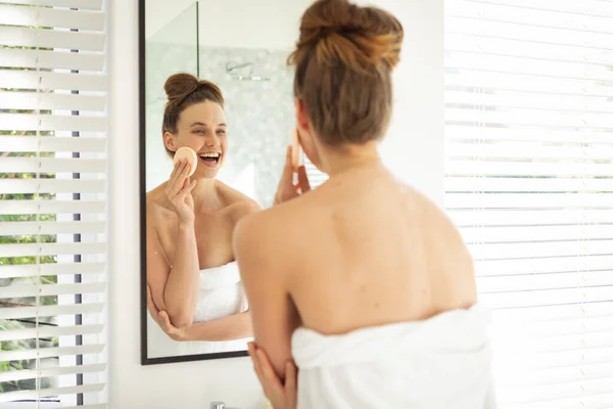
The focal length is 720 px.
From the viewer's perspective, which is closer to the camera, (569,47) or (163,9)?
(163,9)

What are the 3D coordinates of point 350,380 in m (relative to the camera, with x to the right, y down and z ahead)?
(0.07, 0.26, 1.07)

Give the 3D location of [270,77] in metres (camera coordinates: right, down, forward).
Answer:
(-0.10, -0.34, 1.92)

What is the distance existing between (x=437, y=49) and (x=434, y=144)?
0.28 m

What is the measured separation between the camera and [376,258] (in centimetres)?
109

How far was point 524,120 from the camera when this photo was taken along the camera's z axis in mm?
2340

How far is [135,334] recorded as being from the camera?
179 cm

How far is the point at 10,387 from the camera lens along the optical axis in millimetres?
1817

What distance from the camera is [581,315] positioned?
2.48 metres

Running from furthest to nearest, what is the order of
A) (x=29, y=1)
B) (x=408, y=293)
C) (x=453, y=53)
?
1. (x=453, y=53)
2. (x=29, y=1)
3. (x=408, y=293)

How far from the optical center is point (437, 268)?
1154 mm

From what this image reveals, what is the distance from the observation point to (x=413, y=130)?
2129 millimetres

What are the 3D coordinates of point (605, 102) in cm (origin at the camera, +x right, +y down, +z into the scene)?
(105, -36, 254)

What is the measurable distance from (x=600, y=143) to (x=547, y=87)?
0.32 meters

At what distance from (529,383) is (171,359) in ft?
3.96

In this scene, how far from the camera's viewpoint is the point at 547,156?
2393 mm

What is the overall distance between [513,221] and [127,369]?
1288mm

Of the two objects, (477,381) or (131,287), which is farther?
(131,287)

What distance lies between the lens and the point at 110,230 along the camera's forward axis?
5.82ft

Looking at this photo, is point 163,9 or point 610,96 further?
point 610,96

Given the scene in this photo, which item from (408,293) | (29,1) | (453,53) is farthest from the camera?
(453,53)

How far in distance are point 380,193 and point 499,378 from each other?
1409 millimetres

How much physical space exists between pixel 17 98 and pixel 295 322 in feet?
3.11
